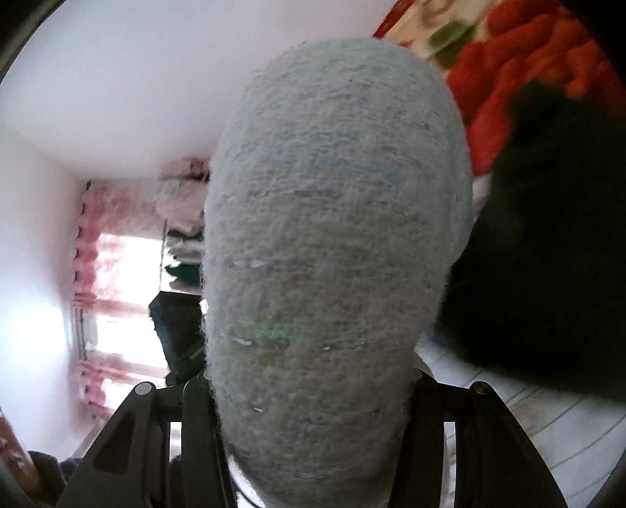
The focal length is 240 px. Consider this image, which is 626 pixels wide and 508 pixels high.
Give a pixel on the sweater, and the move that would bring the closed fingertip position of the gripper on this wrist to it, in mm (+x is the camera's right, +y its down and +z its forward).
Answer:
(337,235), offset (5, -44, -71)

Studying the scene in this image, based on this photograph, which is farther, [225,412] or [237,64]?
[237,64]

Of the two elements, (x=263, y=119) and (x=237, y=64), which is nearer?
(x=263, y=119)

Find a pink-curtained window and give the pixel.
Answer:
(117,293)

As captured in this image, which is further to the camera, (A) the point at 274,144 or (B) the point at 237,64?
(B) the point at 237,64

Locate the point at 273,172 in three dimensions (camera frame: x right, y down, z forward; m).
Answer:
(-0.010, -0.025, 0.061)

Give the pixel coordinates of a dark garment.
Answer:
(548,254)

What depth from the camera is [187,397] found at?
7.6cm

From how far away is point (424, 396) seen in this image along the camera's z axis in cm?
7.2

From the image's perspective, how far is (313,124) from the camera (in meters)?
0.059

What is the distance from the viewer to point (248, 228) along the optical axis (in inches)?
2.43

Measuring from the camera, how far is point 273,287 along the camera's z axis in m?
0.058

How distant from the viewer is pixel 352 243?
59 millimetres

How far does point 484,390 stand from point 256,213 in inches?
4.13

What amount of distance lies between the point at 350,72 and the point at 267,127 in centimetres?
3.3

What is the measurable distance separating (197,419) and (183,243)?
57.04 inches

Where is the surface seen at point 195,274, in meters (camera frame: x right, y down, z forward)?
(-0.697, 0.052, 1.351)

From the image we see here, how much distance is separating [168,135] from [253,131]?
4.196ft

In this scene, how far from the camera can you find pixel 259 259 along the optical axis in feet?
0.194

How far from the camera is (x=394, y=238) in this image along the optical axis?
0.200ft
